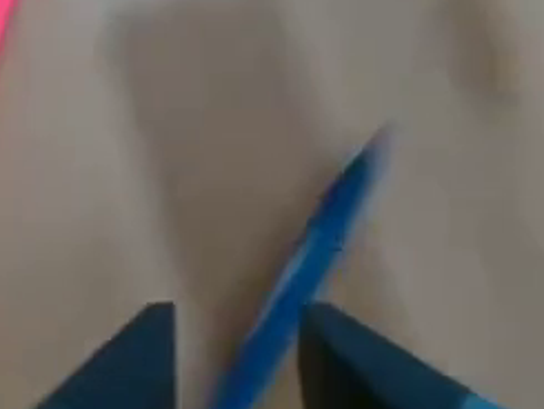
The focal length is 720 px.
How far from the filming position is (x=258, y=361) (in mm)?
155

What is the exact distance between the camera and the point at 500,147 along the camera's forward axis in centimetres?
17.0

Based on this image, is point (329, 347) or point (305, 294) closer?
point (329, 347)

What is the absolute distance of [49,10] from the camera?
0.513ft

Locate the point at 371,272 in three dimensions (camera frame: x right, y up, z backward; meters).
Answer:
(0.021, -0.015, -0.164)

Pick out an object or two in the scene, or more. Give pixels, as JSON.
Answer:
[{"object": "blue stick", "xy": [287, 301]}]

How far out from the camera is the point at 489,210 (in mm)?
169

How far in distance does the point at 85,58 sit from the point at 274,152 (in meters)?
0.047

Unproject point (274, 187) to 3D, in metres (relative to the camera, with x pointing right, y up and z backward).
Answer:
(0.000, 0.004, -0.162)

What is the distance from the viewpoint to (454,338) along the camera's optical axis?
166 millimetres

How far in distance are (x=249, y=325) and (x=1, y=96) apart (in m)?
0.075

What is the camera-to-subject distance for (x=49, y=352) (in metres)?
0.152

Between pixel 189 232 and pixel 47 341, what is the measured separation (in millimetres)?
39

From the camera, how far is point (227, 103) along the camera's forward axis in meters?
0.161

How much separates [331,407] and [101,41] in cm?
10.2

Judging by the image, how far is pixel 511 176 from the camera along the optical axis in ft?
0.559

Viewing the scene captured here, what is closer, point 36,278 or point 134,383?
point 134,383
